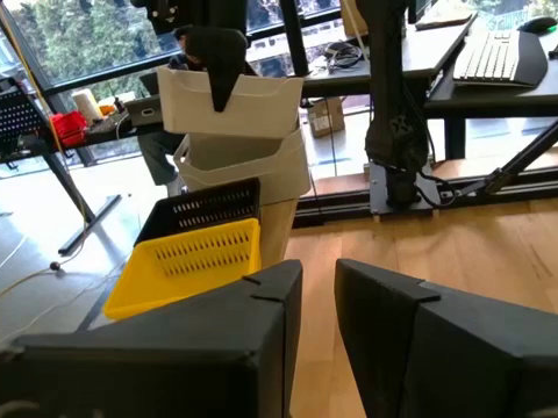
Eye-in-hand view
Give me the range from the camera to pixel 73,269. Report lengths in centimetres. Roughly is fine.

approximately 262 centimetres

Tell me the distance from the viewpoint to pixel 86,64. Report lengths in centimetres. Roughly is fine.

approximately 336 centimetres

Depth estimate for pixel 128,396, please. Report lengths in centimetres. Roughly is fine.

approximately 4 centimetres

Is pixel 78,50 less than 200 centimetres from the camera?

no

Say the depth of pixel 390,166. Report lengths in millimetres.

approximately 673 millimetres

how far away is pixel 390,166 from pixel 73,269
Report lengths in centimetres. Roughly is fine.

approximately 258 centimetres

